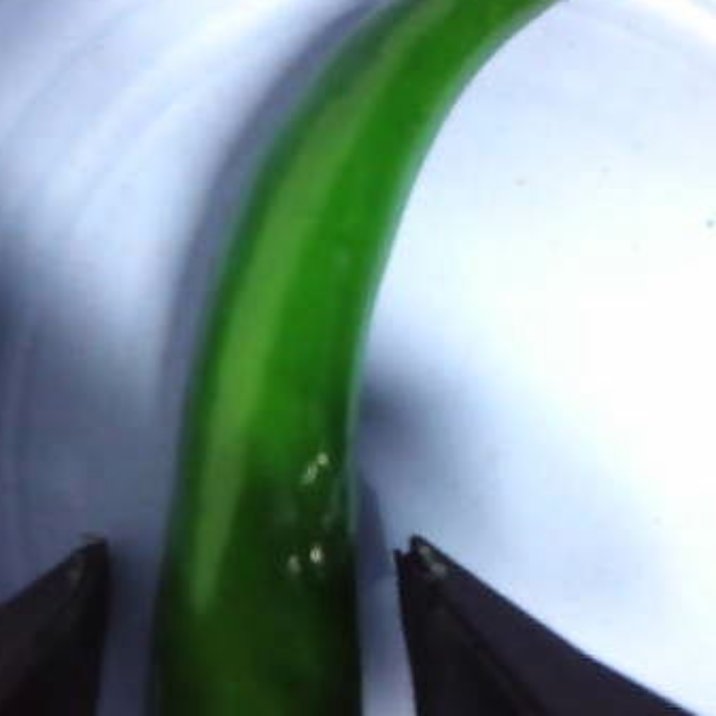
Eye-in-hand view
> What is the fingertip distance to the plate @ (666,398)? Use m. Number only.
0.086
